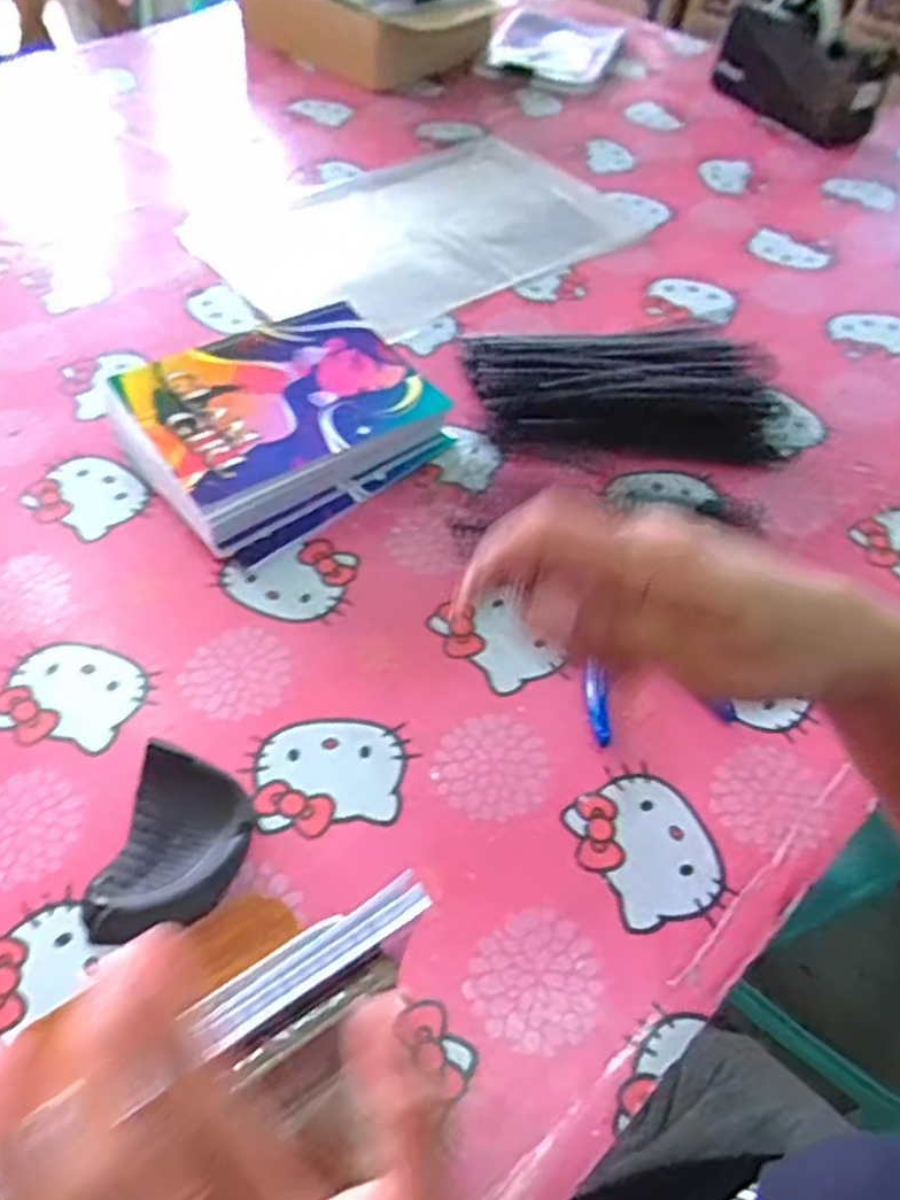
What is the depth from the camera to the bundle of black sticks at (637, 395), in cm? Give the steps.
Edge pixels: (475, 395), (773, 395)
Physical size across the line of sight ≈ 22.9 cm
Size in pixels = 773 - 475 = 298 px
Focal length ≈ 820 px
Depth = focal length · physical size / size in pixels = 820 · 22.9 / 298 = 63.0 cm
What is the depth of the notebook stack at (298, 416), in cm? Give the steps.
Edge pixels: (143, 481), (402, 355)
Physical size across the line of sight ≈ 20.7 cm
Size in pixels = √((402 - 143)² + (481 - 355)²) = 288 px
Depth = focal length · physical size / size in pixels = 820 · 20.7 / 288 = 58.9 cm
